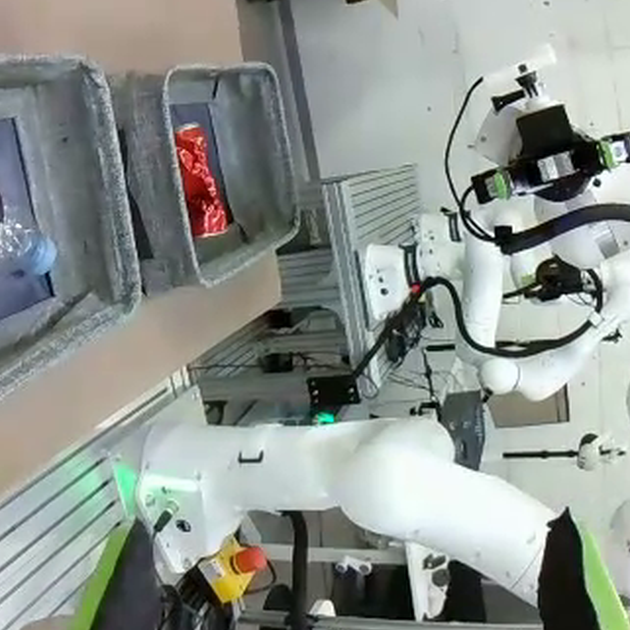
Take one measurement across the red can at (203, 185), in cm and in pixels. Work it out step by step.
Physical size ~ 12.3 cm
Opposite edges: (191, 124), (213, 233)
Apparent size = sqrt((213 - 191)**2 + (233 - 124)**2) = 111 px
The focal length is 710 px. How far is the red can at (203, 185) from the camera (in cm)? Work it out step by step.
Depth = focal length * physical size / apparent size = 710 * 12.3 / 111 = 78.7 cm
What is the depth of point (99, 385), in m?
0.650
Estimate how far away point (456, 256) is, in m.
2.025
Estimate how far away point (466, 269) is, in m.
1.877
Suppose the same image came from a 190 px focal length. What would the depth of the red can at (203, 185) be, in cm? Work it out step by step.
Depth = focal length * physical size / apparent size = 190 * 12.3 / 111 = 21.1 cm
